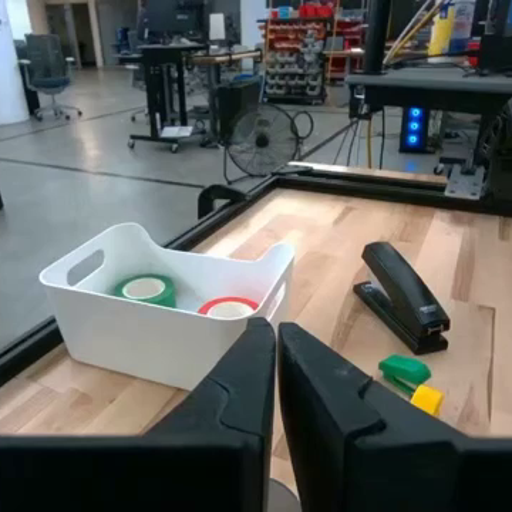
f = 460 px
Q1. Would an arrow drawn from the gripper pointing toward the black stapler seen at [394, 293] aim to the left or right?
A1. right

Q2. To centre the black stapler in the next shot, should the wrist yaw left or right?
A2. right

